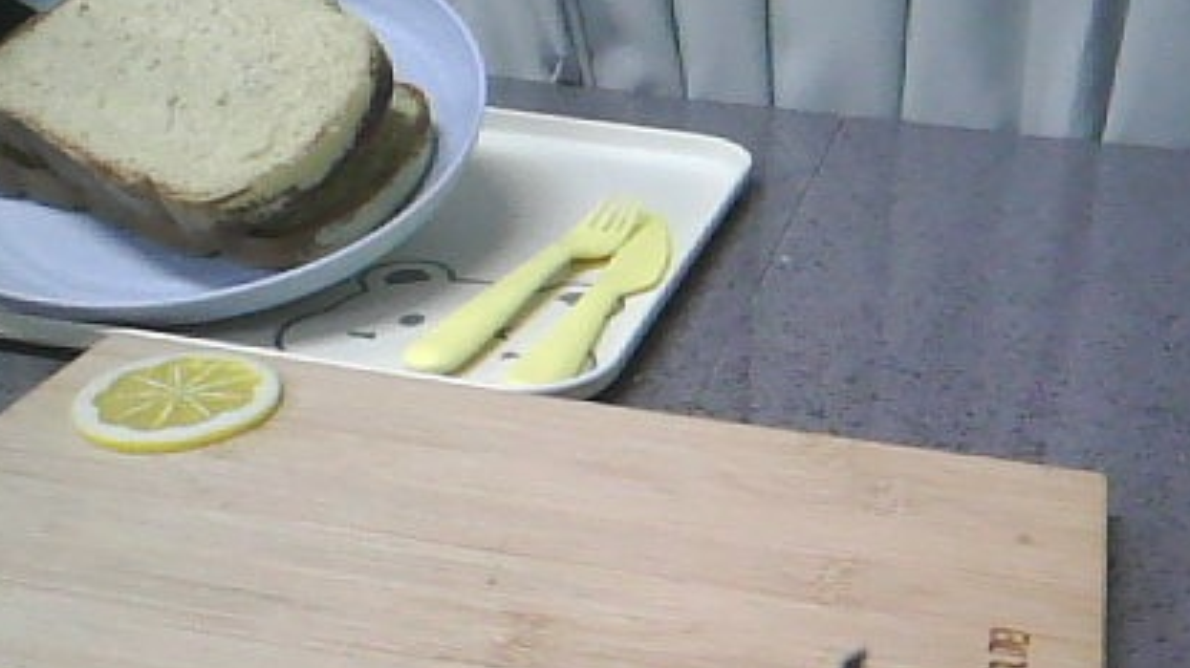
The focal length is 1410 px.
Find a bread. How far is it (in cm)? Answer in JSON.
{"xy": [196, 101], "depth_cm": 51.8}
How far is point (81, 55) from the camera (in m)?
0.533
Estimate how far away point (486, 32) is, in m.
0.790
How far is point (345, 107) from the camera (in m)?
0.515
